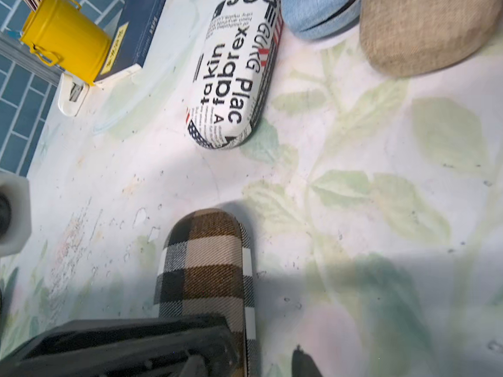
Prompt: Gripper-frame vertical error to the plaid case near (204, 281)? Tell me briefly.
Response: Move 2.8 cm down.

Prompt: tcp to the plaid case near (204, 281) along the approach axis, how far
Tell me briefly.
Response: The plaid case near (204, 281): 6.8 cm.

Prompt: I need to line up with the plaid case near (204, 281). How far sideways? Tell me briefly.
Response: Just about 2.4 cm to the left.

